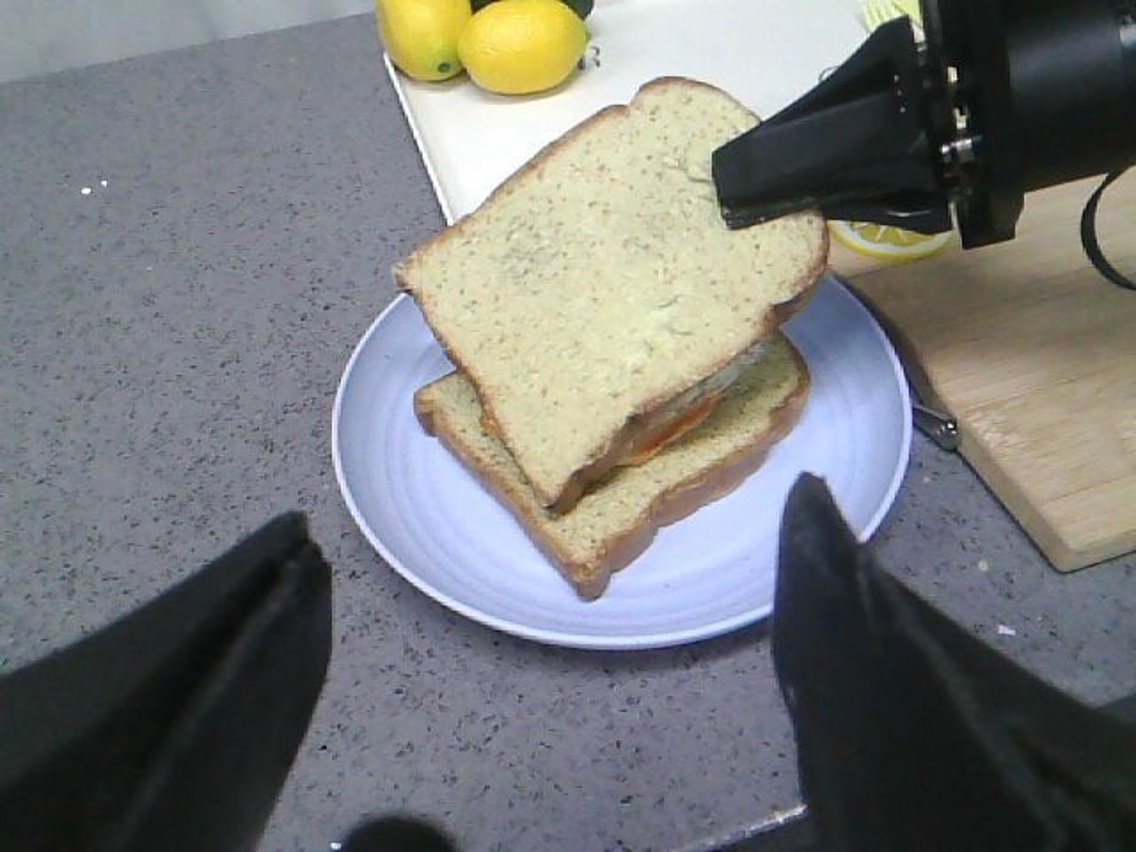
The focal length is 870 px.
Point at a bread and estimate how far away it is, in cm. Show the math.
Position in the image: (593, 293)
Opposite edges: (538, 155), (711, 400)
Span in the image = sqrt((711 - 538)**2 + (400 - 155)**2) = 300 px
Physical span ~ 11.1 cm
Depth = focal length * physical span / span in the image = 870 * 11.1 / 300 = 32.2 cm
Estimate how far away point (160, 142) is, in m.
0.57
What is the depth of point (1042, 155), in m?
0.24
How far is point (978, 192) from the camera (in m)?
0.27
